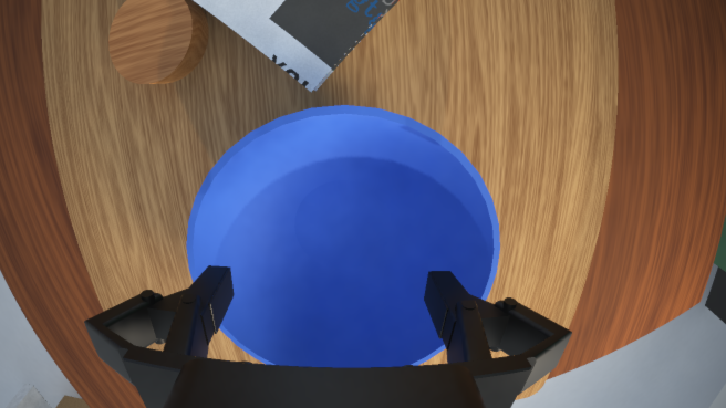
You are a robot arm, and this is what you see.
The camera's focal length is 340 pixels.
Input: Is the cylinder at x=157, y=37 to the gripper's left or to its right? Reply in plain English.
Output: Relative to the gripper, the cylinder at x=157, y=37 is on the left.
Input: Left or right of the gripper: the point at x=259, y=14? Reply in plain English.
Output: To center on the point at x=259, y=14, the arm must translate left.
Input: Current distance from fingertips to the bowl at x=342, y=236? Reply in plain English.
Output: Distance from the fingertips to the bowl at x=342, y=236: 0.063 m.
Input: Measure the sideways offset of the point at x=185, y=212 from the jaws. Reply in plain English.
Output: The lateral shift required before the jaws line up with the point at x=185, y=212 is 0.085 m to the left.
Input: How much lateral travel brings the tool tip in line with the point at x=328, y=143? Reply in plain English.
Output: To line the gripper up with the point at x=328, y=143, it needs to move 0.001 m to the left.
